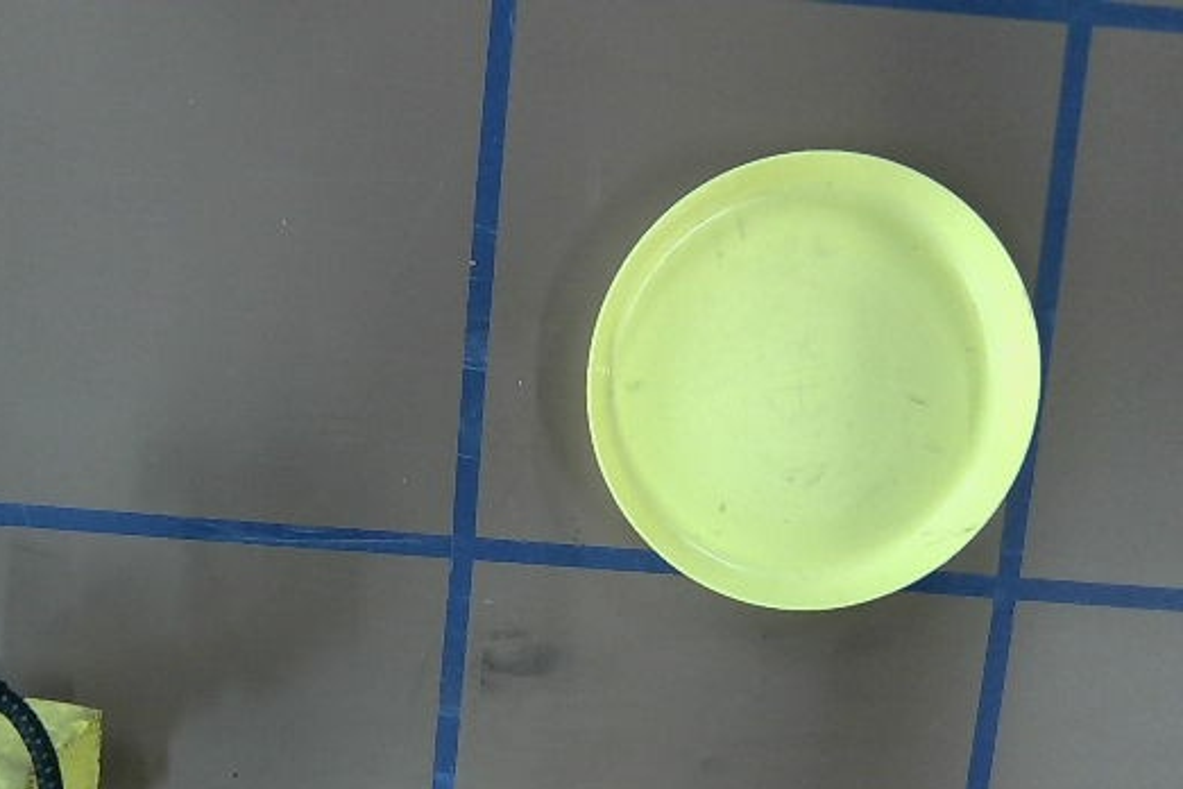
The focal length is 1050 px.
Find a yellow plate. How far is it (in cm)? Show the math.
Pixel: (812, 357)
Opposite edges: (813, 153), (813, 608)
Apparent span = 608 - 153 = 455 px
True span ~ 18.6 cm
Distance from the camera = focal length * true span / apparent span = 1050 * 18.6 / 455 = 42.9 cm
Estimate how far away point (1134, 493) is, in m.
0.452
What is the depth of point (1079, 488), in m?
0.452
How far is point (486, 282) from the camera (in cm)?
44.0
